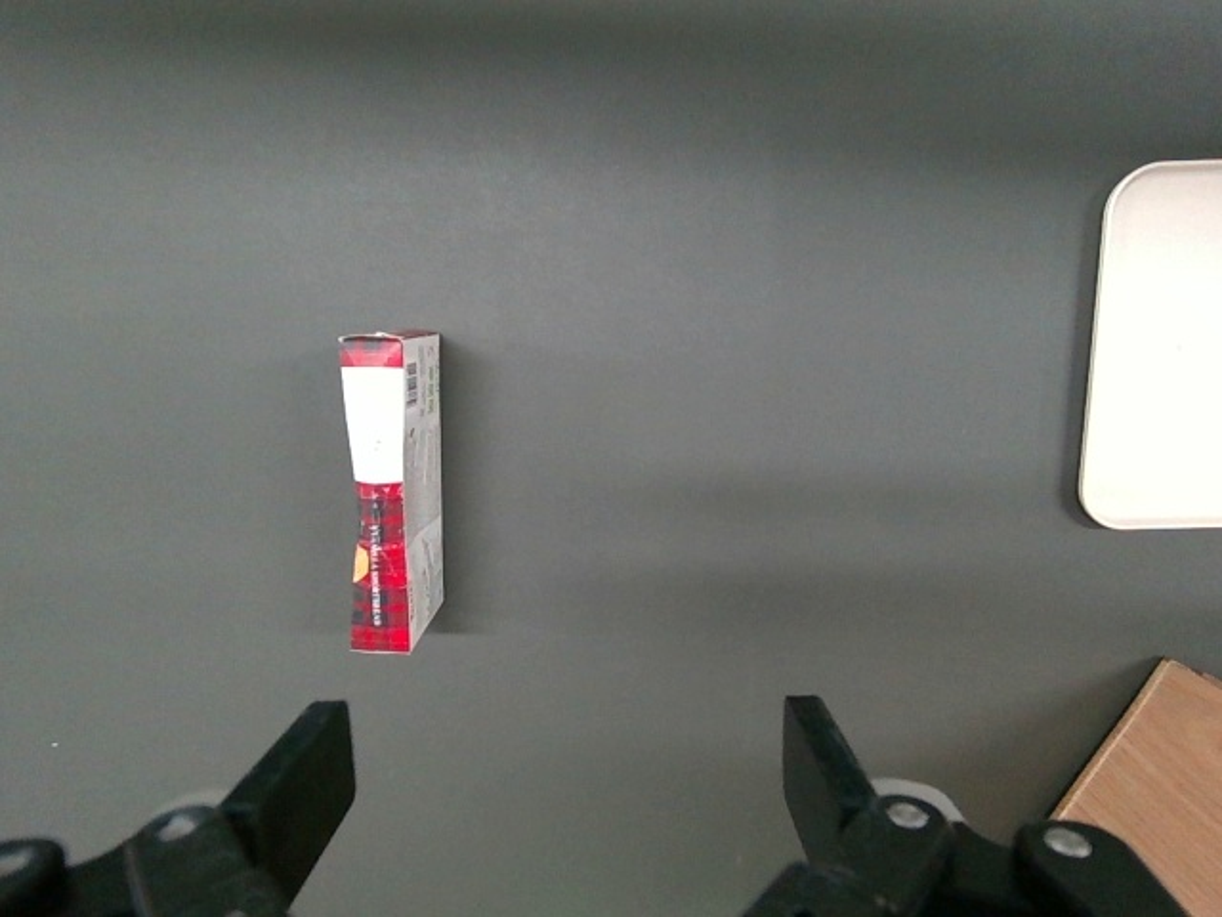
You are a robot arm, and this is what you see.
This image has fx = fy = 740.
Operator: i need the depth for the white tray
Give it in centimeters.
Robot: 54.7 cm
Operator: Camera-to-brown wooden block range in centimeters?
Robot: 54.5 cm
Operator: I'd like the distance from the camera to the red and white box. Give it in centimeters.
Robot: 43.7 cm
